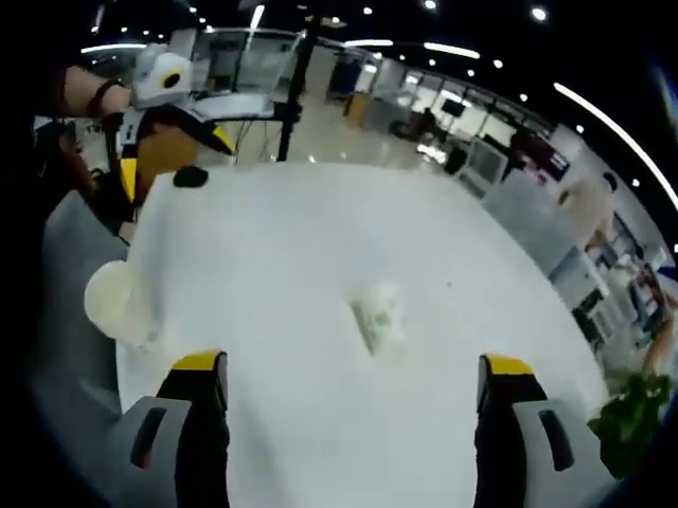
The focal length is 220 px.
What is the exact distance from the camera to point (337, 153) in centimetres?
293.7

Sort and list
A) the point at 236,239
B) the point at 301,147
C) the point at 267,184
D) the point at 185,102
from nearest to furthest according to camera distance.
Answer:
the point at 185,102
the point at 236,239
the point at 267,184
the point at 301,147

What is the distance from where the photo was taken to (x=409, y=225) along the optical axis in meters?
0.548

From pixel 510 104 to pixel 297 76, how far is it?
5521 millimetres

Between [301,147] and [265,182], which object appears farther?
[301,147]

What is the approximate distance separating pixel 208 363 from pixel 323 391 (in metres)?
0.190

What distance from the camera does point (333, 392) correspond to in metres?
0.235

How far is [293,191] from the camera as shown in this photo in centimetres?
50.7

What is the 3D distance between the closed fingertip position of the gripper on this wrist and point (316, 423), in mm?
159

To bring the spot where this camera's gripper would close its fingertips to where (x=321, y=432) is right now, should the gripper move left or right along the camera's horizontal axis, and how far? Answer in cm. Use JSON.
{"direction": "left", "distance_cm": 4.3}

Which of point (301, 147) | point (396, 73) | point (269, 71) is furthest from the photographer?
point (396, 73)

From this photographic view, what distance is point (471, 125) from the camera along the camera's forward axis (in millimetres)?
4079

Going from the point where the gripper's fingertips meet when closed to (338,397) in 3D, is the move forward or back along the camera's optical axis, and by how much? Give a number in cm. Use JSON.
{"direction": "forward", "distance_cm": 10.4}

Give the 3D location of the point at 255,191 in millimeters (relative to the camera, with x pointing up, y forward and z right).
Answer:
(152, 466, -213)

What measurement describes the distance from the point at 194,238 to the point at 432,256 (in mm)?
486

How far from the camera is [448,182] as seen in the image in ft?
3.150

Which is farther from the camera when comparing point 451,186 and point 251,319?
point 451,186

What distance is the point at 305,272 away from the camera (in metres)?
0.352

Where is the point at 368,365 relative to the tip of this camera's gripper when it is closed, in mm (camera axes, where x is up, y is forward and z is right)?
(-87, 145, 13)

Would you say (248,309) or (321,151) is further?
(321,151)

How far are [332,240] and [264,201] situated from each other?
0.175 m

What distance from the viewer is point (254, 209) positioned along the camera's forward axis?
1.387 feet

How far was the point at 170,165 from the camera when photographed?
1.324m

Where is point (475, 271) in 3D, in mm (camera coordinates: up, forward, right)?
(-35, 501, 313)

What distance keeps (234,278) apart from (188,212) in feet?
0.671

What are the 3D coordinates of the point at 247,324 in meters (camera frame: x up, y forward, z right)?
(-0.087, 0.262, -0.133)

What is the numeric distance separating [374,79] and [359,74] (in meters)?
0.409
